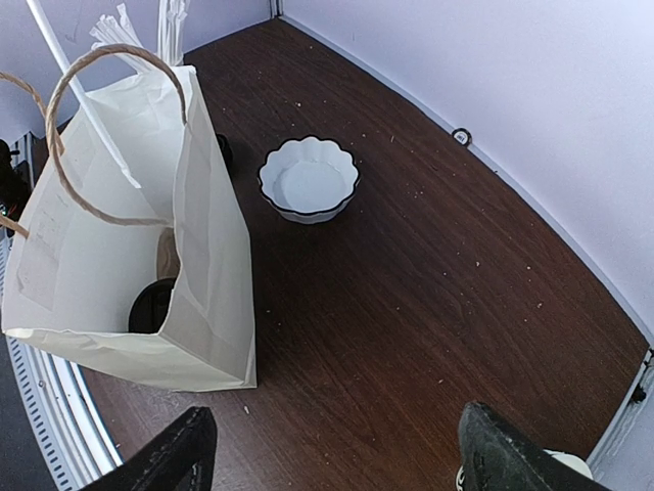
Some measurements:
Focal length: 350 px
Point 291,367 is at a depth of 390 millimeters.
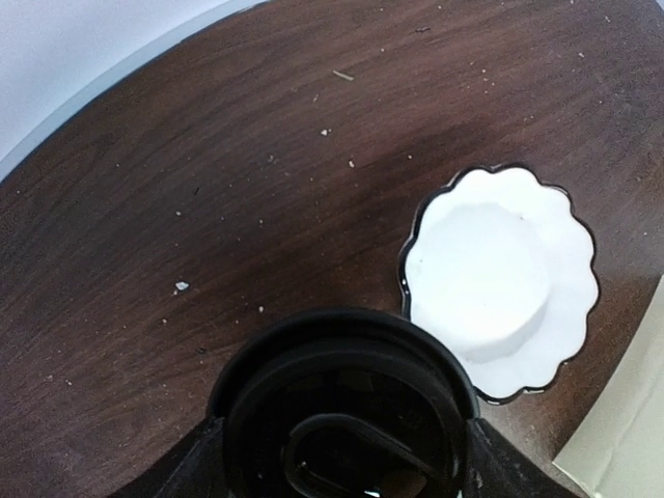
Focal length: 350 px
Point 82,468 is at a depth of 192 millimeters.
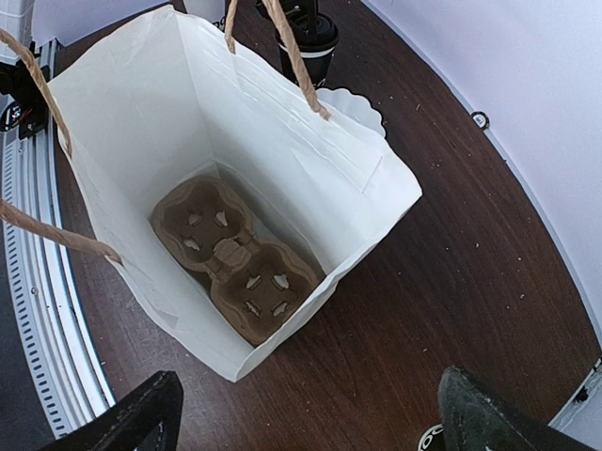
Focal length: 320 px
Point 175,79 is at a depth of 230 millimeters.
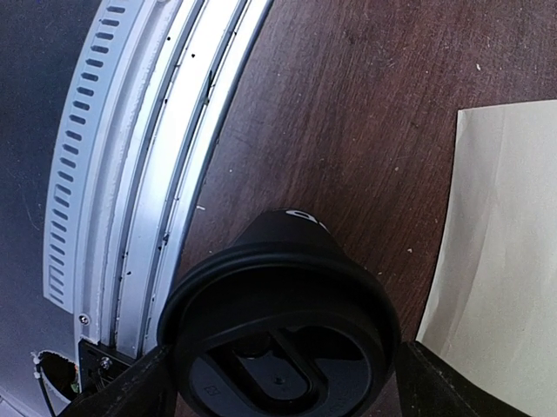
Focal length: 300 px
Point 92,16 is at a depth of 160 millimeters.
